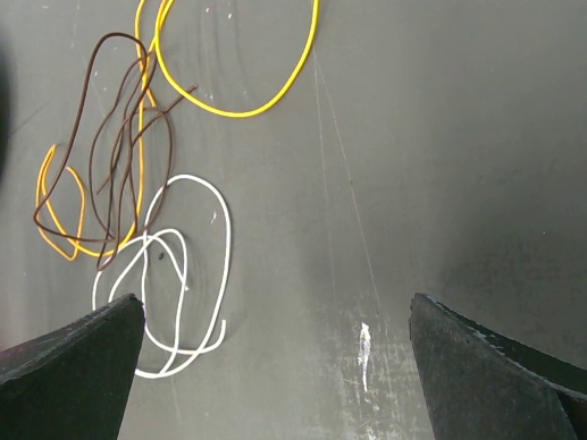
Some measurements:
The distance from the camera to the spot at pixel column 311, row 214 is 8in.
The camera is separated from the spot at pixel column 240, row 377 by 9in.
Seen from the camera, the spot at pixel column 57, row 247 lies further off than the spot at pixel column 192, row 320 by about 5in.
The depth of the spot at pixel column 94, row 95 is 13in.
